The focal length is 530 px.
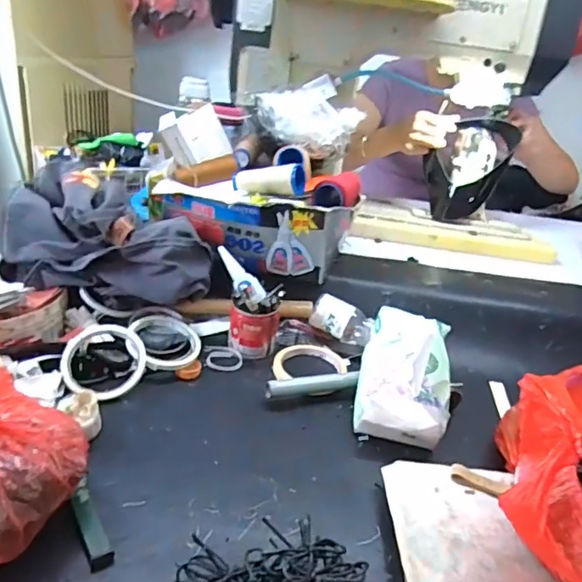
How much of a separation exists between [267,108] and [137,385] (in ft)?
1.563

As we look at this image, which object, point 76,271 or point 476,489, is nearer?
point 476,489

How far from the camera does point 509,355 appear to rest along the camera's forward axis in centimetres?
74.7

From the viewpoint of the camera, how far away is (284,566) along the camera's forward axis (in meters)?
0.423

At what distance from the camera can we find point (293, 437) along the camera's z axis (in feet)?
1.886

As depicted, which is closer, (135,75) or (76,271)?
(76,271)

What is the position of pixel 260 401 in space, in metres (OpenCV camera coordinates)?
(-0.037, 0.131, 0.626)

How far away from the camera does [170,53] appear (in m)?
2.148

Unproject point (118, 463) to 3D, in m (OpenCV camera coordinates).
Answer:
(-0.167, 0.167, 0.512)

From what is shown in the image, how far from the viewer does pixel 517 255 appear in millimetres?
943

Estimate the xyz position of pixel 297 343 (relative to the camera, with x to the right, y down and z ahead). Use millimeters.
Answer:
(9, 73, 740)

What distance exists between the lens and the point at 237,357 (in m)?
0.695

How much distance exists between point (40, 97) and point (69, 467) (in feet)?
5.833

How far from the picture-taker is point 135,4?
6.464ft

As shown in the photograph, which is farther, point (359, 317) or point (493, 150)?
point (493, 150)

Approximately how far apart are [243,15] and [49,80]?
123.5 cm

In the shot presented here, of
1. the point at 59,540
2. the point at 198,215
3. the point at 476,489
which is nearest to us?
the point at 59,540

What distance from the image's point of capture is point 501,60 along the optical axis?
0.900 m

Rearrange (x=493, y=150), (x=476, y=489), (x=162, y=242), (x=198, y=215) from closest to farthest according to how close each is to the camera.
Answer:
1. (x=476, y=489)
2. (x=162, y=242)
3. (x=198, y=215)
4. (x=493, y=150)

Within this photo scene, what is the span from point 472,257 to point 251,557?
675 millimetres

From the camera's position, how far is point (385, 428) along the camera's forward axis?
575mm

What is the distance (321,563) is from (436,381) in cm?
22.9

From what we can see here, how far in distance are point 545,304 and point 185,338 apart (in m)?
0.526
